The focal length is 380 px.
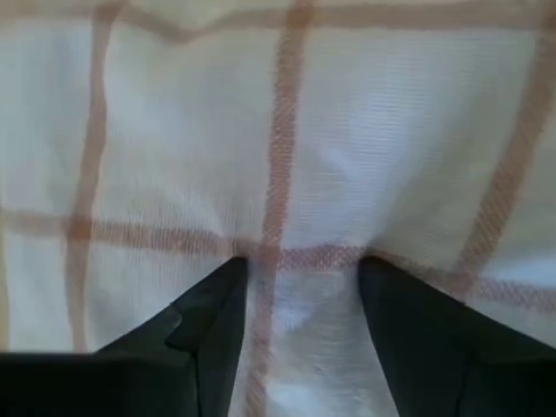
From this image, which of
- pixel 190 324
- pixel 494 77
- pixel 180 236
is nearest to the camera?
pixel 190 324

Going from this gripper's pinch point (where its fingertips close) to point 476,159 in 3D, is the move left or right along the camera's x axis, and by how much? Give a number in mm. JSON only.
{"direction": "right", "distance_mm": 40}

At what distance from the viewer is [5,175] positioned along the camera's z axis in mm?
128

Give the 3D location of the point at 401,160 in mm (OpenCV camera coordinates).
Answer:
(32, -13, 98)

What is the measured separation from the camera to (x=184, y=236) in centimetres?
11.4

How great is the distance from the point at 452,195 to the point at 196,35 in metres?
0.084

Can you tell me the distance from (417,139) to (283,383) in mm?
81

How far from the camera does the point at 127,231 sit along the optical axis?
118 mm

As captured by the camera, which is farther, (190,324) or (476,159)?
(476,159)

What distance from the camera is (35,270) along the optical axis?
0.426ft

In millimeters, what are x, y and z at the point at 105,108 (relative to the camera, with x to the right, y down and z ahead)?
(-52, -31, 114)

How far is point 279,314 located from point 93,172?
73 millimetres

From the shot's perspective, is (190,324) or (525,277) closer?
(190,324)

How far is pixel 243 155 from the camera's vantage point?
0.354ft

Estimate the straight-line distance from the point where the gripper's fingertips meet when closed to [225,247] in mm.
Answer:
27

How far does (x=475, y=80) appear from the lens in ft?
0.304

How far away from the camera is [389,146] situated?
0.098m

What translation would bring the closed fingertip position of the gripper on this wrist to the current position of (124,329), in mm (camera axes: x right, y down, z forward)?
(-60, 21, 14)

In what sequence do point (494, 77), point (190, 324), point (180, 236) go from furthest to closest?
1. point (180, 236)
2. point (494, 77)
3. point (190, 324)

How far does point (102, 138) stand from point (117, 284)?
47 millimetres

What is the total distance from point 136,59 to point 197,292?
75 millimetres

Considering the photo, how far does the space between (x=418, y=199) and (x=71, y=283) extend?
0.113 m

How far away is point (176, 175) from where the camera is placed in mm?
113

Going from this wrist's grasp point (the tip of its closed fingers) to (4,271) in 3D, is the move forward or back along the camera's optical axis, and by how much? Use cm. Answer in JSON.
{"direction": "forward", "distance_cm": 3.8}

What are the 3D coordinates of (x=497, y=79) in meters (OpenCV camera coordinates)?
(0.054, -0.032, 0.092)

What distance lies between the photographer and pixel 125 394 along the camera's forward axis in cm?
3.5
